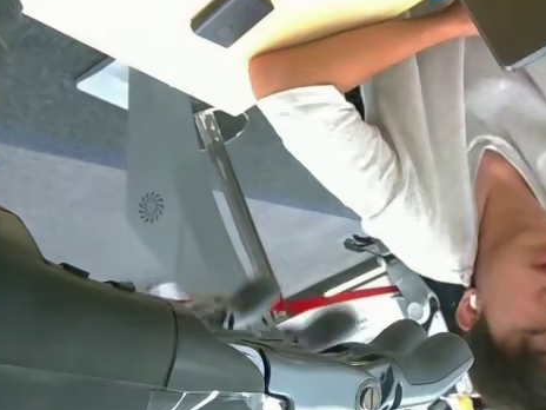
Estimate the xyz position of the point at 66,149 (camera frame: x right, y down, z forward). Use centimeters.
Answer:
(-83.1, -22.8, 217.8)

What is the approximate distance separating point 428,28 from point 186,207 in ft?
3.379

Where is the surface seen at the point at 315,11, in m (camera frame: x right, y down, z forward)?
(0.048, -0.212, 0.551)

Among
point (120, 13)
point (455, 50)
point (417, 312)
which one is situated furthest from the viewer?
point (417, 312)

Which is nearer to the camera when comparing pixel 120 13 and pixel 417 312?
pixel 120 13

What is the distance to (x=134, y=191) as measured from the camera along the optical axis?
1616 mm

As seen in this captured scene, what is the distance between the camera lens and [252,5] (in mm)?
501

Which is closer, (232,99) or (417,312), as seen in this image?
(232,99)

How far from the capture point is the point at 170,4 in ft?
1.596

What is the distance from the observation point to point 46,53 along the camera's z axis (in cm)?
162.9

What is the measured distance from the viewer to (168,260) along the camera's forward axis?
1.496m

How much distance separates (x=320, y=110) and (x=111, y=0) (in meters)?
0.237

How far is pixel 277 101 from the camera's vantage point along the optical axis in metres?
0.581

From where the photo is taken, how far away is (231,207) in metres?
2.055

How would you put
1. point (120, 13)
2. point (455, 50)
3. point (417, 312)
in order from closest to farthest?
point (120, 13)
point (455, 50)
point (417, 312)

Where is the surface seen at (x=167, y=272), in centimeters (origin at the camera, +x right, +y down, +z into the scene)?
(-29.3, 19.3, 148.9)

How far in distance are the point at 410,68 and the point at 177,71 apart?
0.948 feet

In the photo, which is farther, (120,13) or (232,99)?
(232,99)

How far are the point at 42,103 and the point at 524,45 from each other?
1.869m

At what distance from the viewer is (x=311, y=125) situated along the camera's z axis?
582 mm

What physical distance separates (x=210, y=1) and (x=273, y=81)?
12.1 cm

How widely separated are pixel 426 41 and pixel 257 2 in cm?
23.8

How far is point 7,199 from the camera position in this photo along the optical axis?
7.862 feet
